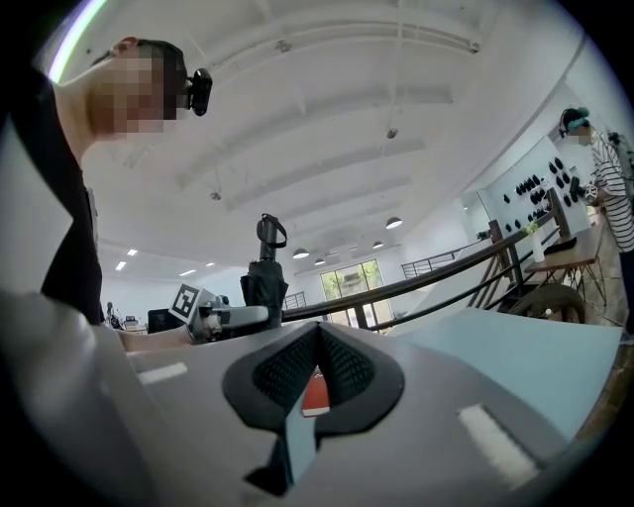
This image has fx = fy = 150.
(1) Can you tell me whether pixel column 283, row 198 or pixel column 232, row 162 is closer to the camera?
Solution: Pixel column 232, row 162
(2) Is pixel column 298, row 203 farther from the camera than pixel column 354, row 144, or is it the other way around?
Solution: Pixel column 298, row 203
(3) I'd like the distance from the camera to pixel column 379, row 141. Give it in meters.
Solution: 2.77 meters
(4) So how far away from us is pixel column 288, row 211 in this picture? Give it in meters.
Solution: 4.47 meters
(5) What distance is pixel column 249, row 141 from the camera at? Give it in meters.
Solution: 2.13 meters
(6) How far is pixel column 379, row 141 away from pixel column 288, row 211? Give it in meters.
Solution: 3.11 meters
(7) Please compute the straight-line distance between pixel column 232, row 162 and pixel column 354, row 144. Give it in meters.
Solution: 2.52 meters
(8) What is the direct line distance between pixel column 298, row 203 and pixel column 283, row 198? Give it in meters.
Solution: 0.51 meters
